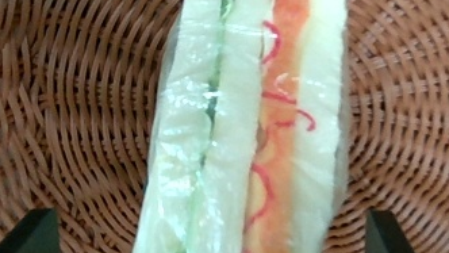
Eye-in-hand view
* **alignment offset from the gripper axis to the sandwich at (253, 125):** Right by 1.2cm, up by 3.6cm.
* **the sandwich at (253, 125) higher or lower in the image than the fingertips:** Higher.
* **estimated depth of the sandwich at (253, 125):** 14.1cm.
